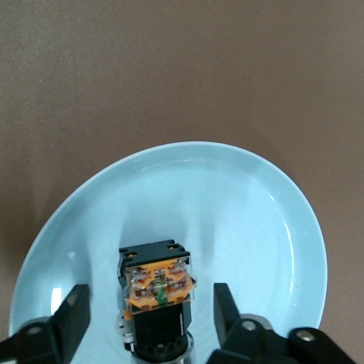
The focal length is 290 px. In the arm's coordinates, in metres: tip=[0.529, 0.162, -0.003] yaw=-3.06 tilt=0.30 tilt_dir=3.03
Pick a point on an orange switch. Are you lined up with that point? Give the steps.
Orange switch: at (157, 284)
Going straight down, the gripper lands at: (152, 296)
Gap right in the image ≈ -0.003 m
Gap up in the image ≈ 0.018 m
Image right, in the arm's axes = (cos(yaw), sin(yaw)) = (cos(-3.06), sin(-3.06)) = (-0.997, -0.082)
Image up, in the arm's axes = (-sin(yaw), cos(yaw)) = (0.082, -0.997)
Move = gap right · image right + gap up · image up = -0.003 · (-0.997, -0.082) + 0.018 · (0.082, -0.997) = (0.004, -0.018) m
New position = tip + move = (0.529, 0.162) + (0.004, -0.018) = (0.533, 0.144) m
Distance to move = √(0.004² + (-0.018)²) = 0.018 m
Lined up (within 0.02 m)? 0.018 < 0.02, so yes
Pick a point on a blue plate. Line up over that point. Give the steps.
Blue plate: at (259, 220)
Going straight down, the gripper lands at: (152, 296)
Gap right in the image ≈ 0.072 m
Gap up in the image ≈ 0.035 m
Image right, in the arm's axes = (cos(yaw), sin(yaw)) = (cos(-3.06), sin(-3.06)) = (-0.997, -0.082)
Image up, in the arm's axes = (-sin(yaw), cos(yaw)) = (0.082, -0.997)
Move = gap right · image right + gap up · image up = 0.072 · (-0.997, -0.082) + 0.035 · (0.082, -0.997) = (-0.069, -0.041) m
New position = tip + move = (0.529, 0.162) + (-0.069, -0.041) = (0.460, 0.121) m
Distance to move = √((-0.069)² + (-0.041)²) = 0.080 m
Lined up before the move (within 0.02 m)? 0.080 ≥ 0.02, so no
